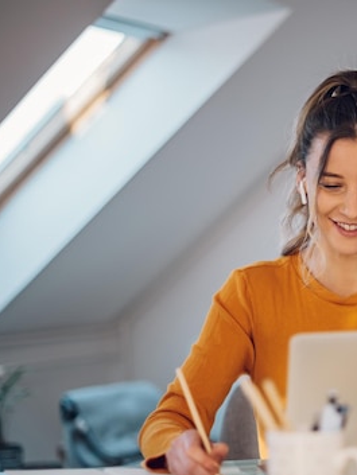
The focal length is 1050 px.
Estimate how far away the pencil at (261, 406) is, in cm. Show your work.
Edge pixels: (242, 375), (272, 430)
True span parallel to the image plane: about 6.8 cm
Span in the image = sqrt((272 - 242)^2 + (430 - 375)^2) = 63 px
Distance from the camera = focal length * true span / span in the image = 1050 * 6.8 / 63 = 113.3 cm
